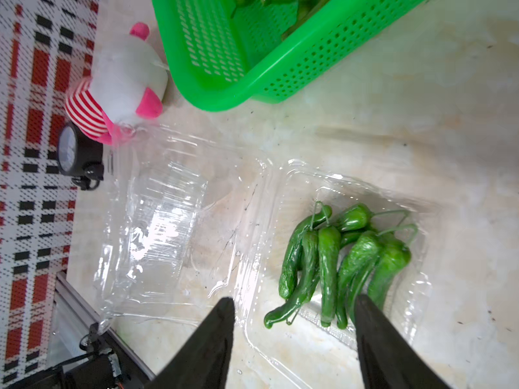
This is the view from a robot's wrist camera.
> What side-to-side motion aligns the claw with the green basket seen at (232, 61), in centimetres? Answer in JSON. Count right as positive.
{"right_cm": -7.4}
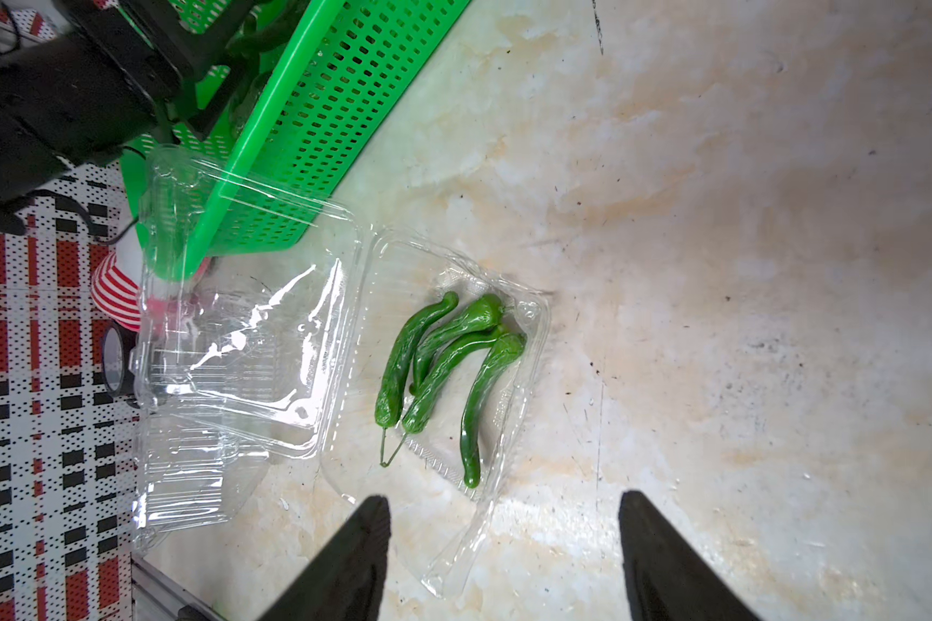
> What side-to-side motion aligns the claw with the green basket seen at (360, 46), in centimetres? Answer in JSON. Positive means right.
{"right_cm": -8.6}
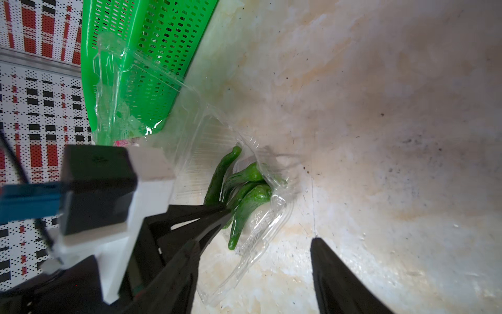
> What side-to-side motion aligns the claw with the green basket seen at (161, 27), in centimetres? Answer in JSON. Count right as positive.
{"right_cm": -11.3}
